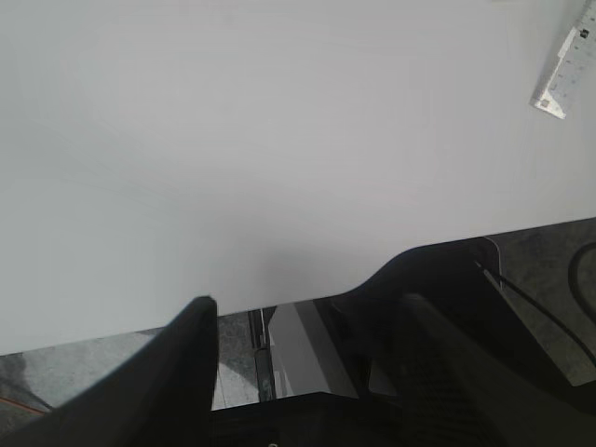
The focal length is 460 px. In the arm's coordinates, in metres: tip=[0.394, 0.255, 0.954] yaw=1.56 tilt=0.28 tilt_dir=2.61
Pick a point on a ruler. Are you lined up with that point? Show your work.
Ruler: at (553, 95)
Going straight down, the gripper lands at: (262, 220)
Offset right in the image ≈ 0.207 m
Offset up in the image ≈ 0.088 m
Image right, in the arm's axes = (cos(yaw), sin(yaw)) = (cos(1.56), sin(1.56)) = (0.011, 1.000)
Image up, in the arm's axes = (-sin(yaw), cos(yaw)) = (-1.000, 0.011)
Move = offset right * image right + offset up * image up = 0.207 * (0.011, 1.000) + 0.088 * (-1.000, 0.011) = (-0.086, 0.208) m
Goal = tip + move = (0.394, 0.255) + (-0.086, 0.208) = (0.308, 0.463) m
Length of the move = sqrt((-0.086)^2 + 0.208^2) = 0.225 m
Lined up (within 0.02 m)? 0.225 >= 0.02, so no
